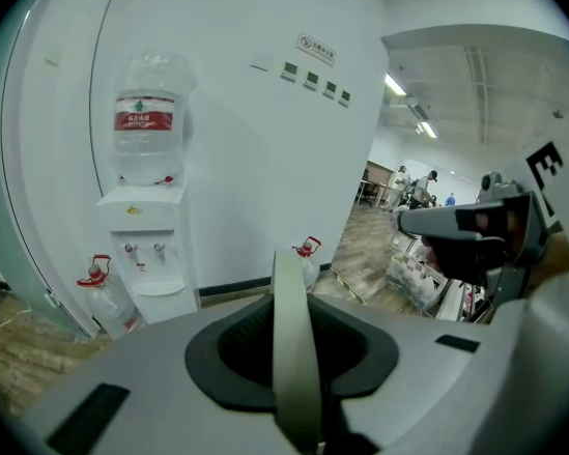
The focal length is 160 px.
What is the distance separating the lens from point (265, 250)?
3.359 feet

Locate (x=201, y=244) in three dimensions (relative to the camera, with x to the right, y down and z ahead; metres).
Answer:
(-0.454, 0.092, 0.802)

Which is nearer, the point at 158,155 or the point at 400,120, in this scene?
the point at 158,155

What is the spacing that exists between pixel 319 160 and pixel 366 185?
4.37 meters

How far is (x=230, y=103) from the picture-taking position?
0.54 m

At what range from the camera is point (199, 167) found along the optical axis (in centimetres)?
61.9

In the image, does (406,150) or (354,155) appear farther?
(406,150)

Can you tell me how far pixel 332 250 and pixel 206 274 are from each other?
40.75 inches

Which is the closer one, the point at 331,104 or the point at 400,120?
the point at 331,104

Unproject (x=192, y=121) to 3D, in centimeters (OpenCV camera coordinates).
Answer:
(-38.1, -42.9, 51.2)

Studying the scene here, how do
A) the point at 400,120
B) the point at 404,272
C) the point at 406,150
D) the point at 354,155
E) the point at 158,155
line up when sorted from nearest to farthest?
the point at 158,155, the point at 354,155, the point at 404,272, the point at 400,120, the point at 406,150

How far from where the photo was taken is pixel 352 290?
1290 millimetres

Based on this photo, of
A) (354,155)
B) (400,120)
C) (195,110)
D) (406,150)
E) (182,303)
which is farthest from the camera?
(406,150)

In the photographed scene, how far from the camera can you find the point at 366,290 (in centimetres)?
131.6

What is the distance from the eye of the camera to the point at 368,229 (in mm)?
2684

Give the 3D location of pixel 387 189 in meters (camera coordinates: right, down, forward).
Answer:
(3.498, -1.303, 4.646)

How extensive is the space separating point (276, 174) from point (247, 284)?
0.80 metres

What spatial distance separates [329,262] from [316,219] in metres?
0.58

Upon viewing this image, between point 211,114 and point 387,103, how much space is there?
13.912 feet

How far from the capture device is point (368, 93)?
752 millimetres

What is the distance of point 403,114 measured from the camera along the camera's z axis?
8.886ft

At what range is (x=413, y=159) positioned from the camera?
393.5 cm

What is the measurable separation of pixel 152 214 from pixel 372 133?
4.353 feet
